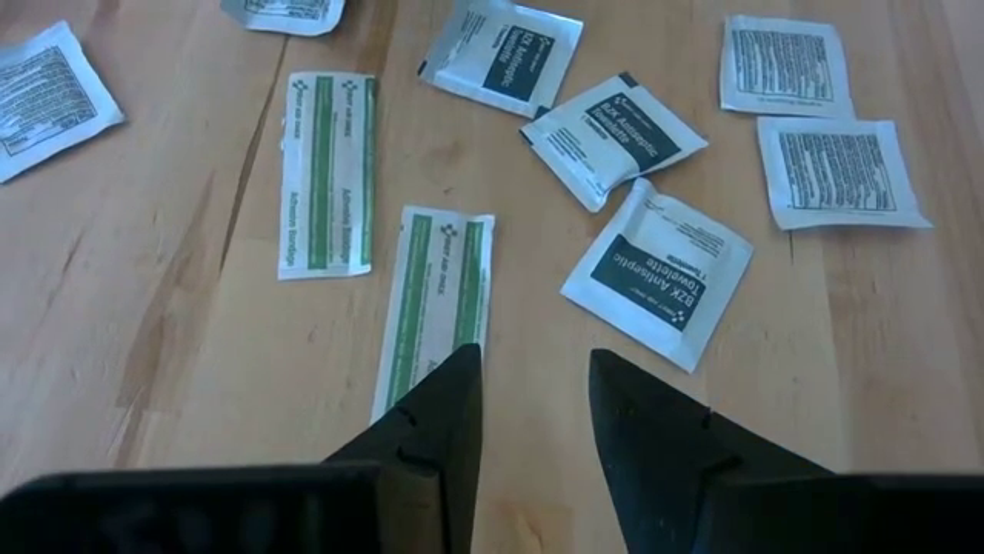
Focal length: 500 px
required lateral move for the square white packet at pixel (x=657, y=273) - Right.
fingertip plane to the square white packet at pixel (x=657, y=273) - 73 mm.
